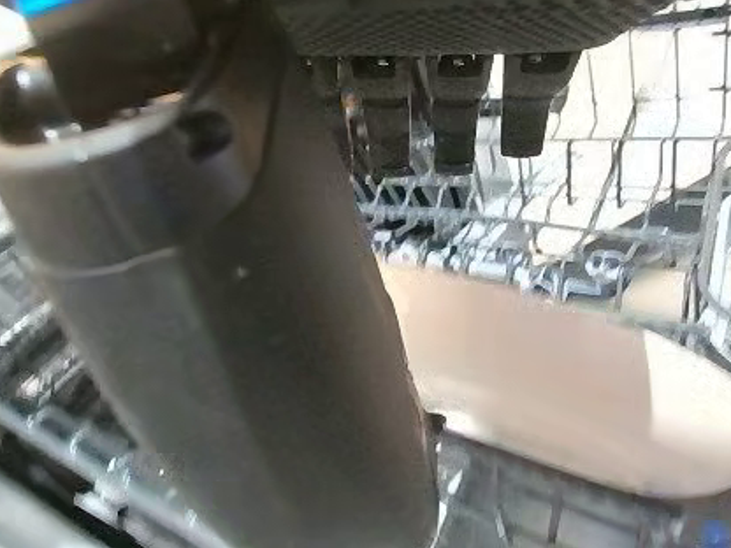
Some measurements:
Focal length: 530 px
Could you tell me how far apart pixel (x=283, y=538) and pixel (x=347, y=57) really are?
approx. 9.2 centimeters
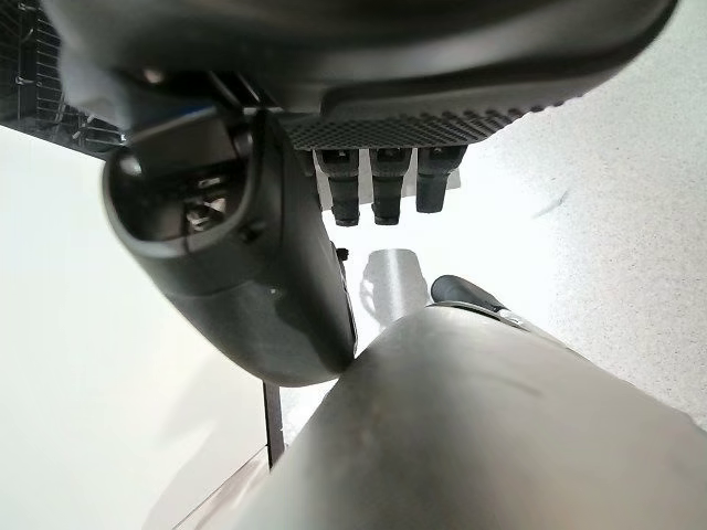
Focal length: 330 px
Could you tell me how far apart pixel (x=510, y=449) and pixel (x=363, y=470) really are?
approx. 3.1 centimeters
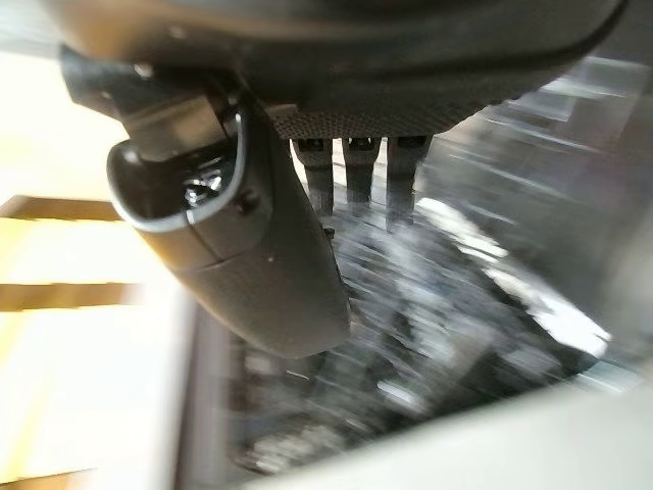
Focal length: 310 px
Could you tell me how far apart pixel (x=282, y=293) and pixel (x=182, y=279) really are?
approx. 2.2 centimeters
